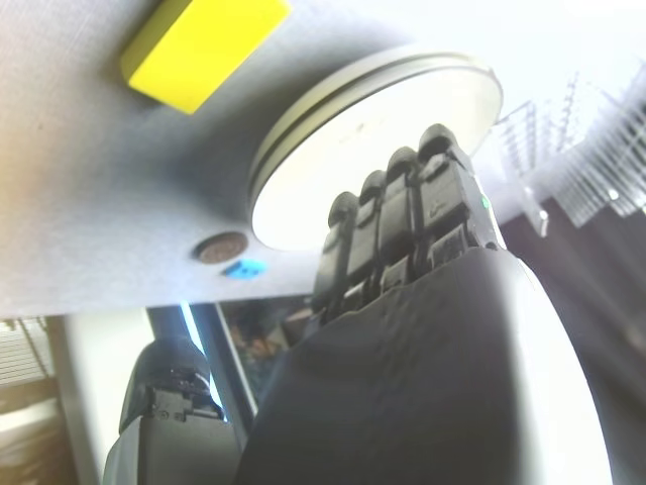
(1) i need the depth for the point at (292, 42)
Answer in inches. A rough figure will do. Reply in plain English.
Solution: Looking through the camera, the point at (292, 42) is about 6 inches away.
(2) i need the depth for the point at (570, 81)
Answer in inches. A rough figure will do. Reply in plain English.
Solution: Looking through the camera, the point at (570, 81) is about 13 inches away.
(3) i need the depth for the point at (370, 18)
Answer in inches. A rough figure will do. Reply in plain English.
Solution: Looking through the camera, the point at (370, 18) is about 6 inches away.
